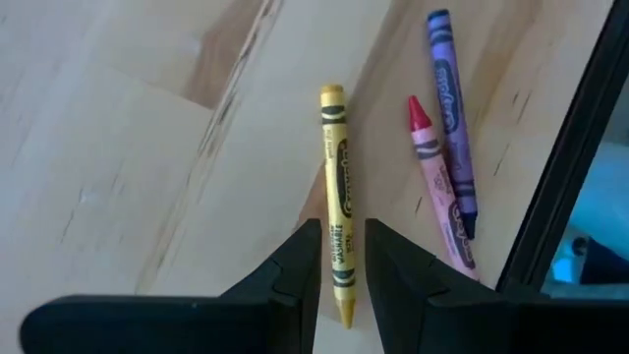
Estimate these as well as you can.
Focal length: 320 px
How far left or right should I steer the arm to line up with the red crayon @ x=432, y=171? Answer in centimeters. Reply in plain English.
The horizontal offset in the image from the tool tip to the red crayon @ x=432, y=171 is 3.6 cm right.

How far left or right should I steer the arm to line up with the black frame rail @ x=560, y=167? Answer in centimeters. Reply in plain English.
The horizontal offset in the image from the tool tip to the black frame rail @ x=560, y=167 is 10.0 cm right.

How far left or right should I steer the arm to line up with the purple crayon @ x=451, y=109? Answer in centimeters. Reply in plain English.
The horizontal offset in the image from the tool tip to the purple crayon @ x=451, y=109 is 4.3 cm right.

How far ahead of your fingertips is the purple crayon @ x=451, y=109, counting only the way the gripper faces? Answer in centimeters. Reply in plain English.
Along the tool axis, the purple crayon @ x=451, y=109 sits beyond the tool tip by 3.1 cm.

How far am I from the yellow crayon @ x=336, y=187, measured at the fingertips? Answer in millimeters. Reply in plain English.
The Euclidean distance from the gripper fingertips to the yellow crayon @ x=336, y=187 is 17 mm.

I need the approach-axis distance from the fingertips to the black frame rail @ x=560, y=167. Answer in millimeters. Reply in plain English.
Along where the gripper points, the separation between its tips and the black frame rail @ x=560, y=167 is 40 mm.

